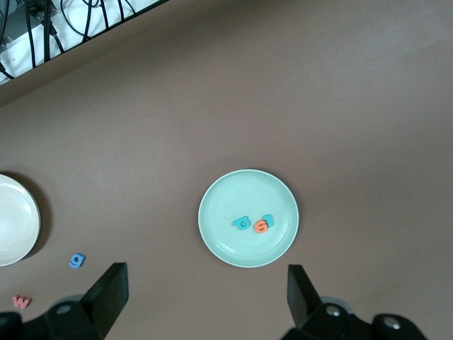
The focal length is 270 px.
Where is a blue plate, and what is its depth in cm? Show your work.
Position in the image: (249, 212)
Endpoints: (198, 218), (298, 218)
Size in the image = 298 - 198 = 100 px
Real size ≈ 19.9 cm
Distance from the camera = focal length * real size / size in the image = 270 * 19.9 / 100 = 53.7 cm
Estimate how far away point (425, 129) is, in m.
0.54
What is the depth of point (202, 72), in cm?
55.0
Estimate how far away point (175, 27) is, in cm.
54.6
